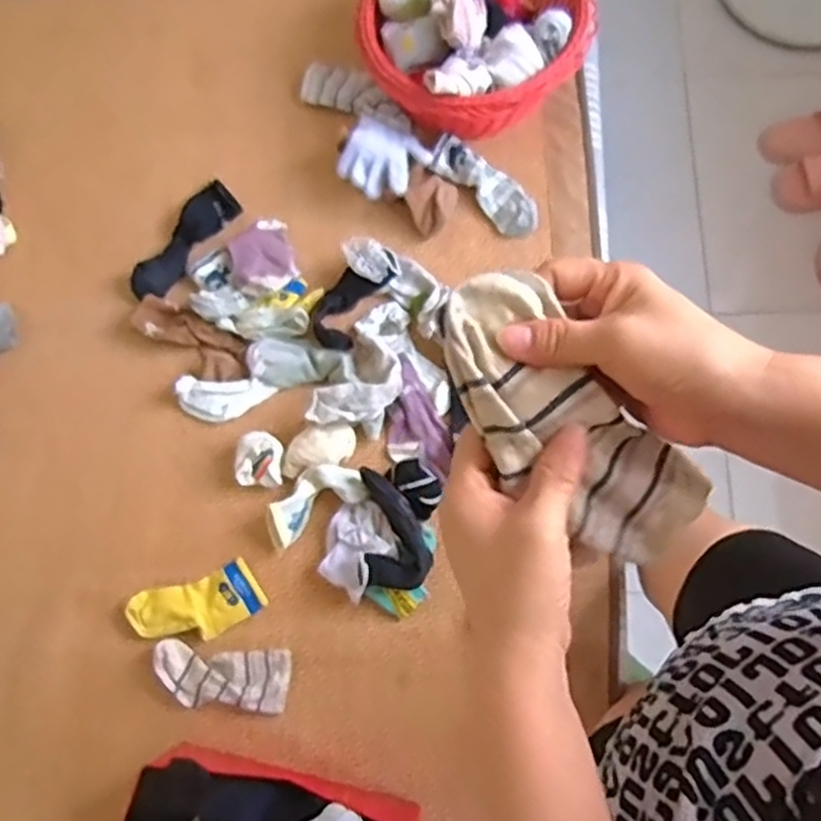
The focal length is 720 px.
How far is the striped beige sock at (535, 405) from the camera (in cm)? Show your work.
Edges: (450, 294), (662, 552)
Physical span ≈ 16.6 cm
Apparent span = √((662 − 450)² + (552 − 294)²) = 334 px
Distance from the camera = focal length × physical span / apparent span = 720 × 16.6 / 334 = 35.8 cm
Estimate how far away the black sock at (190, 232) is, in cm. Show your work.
Edges: (229, 191), (134, 295)
Physical span ≈ 18.3 cm
Apparent span = √((229 − 134)² + (295 − 191)²) = 141 px
Distance from the camera = focal length × physical span / apparent span = 720 × 18.3 / 141 = 93.4 cm
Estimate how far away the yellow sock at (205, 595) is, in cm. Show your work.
Edges: (133, 630), (260, 587)
Physical span ≈ 15.6 cm
Apparent span = √((260 − 133)² + (630 − 587)²) = 134 px
Distance from the camera = focal length × physical span / apparent span = 720 × 15.6 / 134 = 83.8 cm
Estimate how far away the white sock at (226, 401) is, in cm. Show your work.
Edges: (173, 386), (277, 392)
Physical span ≈ 12.8 cm
Apparent span = √((277 − 173)² + (392 − 386)²) = 104 px
Distance from the camera = focal length × physical span / apparent span = 720 × 12.8 / 104 = 88.6 cm
